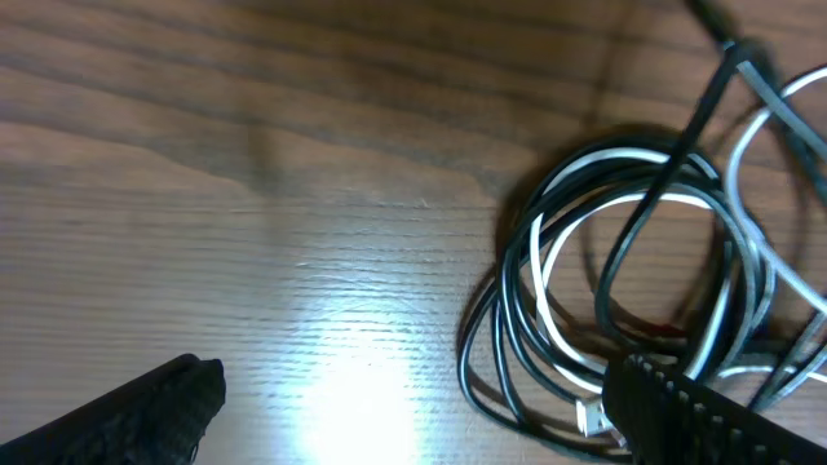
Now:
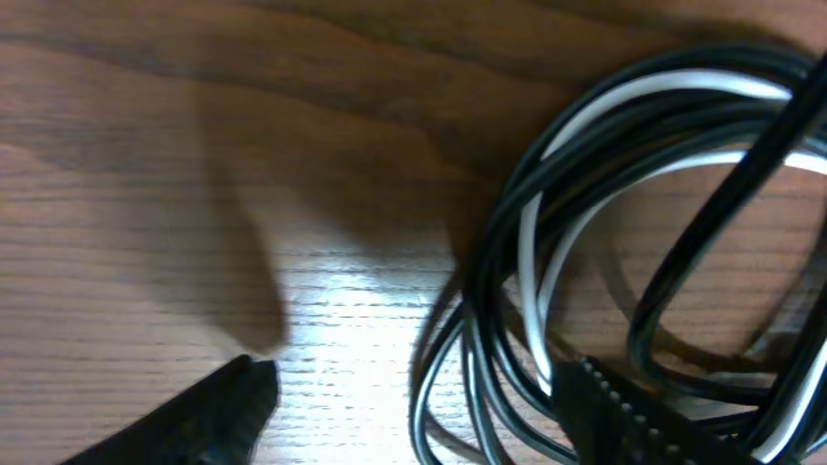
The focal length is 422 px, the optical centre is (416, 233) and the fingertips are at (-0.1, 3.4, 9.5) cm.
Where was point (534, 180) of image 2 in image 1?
[539, 206]
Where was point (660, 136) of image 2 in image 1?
[607, 183]
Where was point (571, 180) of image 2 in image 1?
[559, 206]
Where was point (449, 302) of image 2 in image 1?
[484, 285]
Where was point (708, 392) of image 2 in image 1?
[652, 348]
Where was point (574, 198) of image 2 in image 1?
[561, 217]
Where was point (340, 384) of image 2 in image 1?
[408, 340]
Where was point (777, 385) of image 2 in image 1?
[689, 341]
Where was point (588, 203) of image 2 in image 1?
[568, 222]
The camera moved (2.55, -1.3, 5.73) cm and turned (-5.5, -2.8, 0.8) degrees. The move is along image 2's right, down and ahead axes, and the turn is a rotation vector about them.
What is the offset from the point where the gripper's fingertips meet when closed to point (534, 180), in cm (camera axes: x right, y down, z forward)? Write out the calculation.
In image 1: (539, 206)
Lens distortion: small
With the camera's turn undone = (539, 206) rotated by (5.5, 2.8, -0.8) degrees = (563, 162)
Parallax in x = 563 - 534 = 29 px
Pixels from centre = 563 - 416 = 147 px
Depth = (focal length · move right - pixels from centre · move ahead) / parallax = (422 · 2.55 - 147 · 5.73) / 29 = (1076.1 - 842.31) / 29 = 233.79 / 29 = 8.1 cm
Right of the camera = (x - centre x) · depth / focal length = (534 - 416) · 8.1 / 422 = 2.3 cm
Down from the camera = (y - centre y) · depth / focal length = (180 - 233) · 8.1 / 422 = -1.0 cm
From the fingertips = (right, down, depth) - fingertips = (2.3, -1.0, 8.1) - (-0.1, 3.4, 9.5) = (2.4, -4.4, -1.4) cm
Would closing now pinch that exact spot? no
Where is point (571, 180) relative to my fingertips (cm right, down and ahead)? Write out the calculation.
In image 1: (559, 206)
Lens distortion: small
With the camera's turn undone = (559, 206) rotated by (5.5, 2.8, -0.8) degrees = (583, 162)
Parallax in y = 162 - 180 = -18 px
Pixels from centre = 162 - 233 = -71 px
Depth = (focal length · move down - pixels from centre · move ahead) / parallax = (422 · (-1.3) - (-71) · 5.73) / (-18) = (-548.6 - (-406.83)) / (-18) = -141.77 / (-18) = 7.9 cm
Right of the camera = (x - centre x) · depth / focal length = (571 - 416) · 7.9 / 422 = 2.9 cm
Down from the camera = (y - centre y) · depth / focal length = (180 - 233) · 7.9 / 422 = -1.0 cm
From the fingertips = (right, down, depth) - fingertips = (2.9, -1.0, 7.9) - (-0.1, 3.4, 9.5) = (3.0, -4.4, -1.6) cm
Would closing now pinch that exact spot? no
